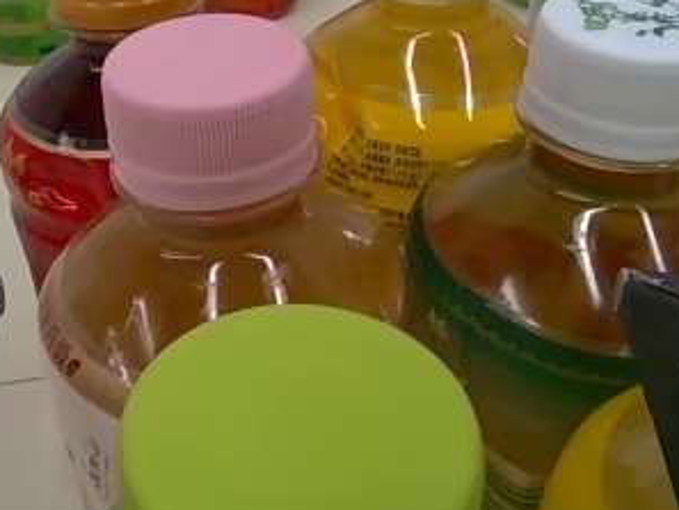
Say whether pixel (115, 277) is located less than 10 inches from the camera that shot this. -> yep
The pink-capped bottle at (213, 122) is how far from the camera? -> 11.8 centimetres.
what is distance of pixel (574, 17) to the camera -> I'd estimate 13.7 centimetres.
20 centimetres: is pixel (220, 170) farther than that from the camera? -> nope
